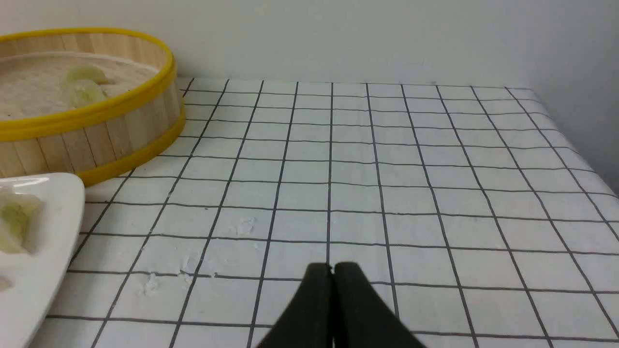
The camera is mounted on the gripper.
Operator: The point at x=333, y=196 is it farther from camera than the point at x=78, y=312?
A: Yes
B: No
Robot: A
Operator: The point at x=525, y=70 is it farther from camera than the point at x=378, y=289?
A: No
B: Yes
Robot: B
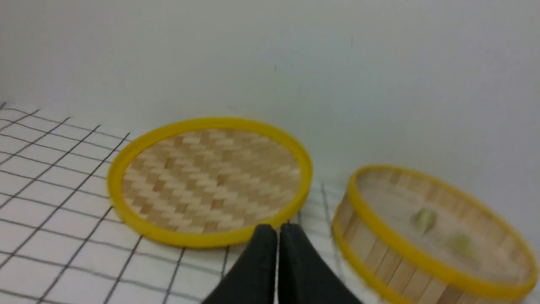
Operator: The point at x=454, y=183 is it farther from camera than the point at x=304, y=52?
A: Yes
B: No
Robot: A
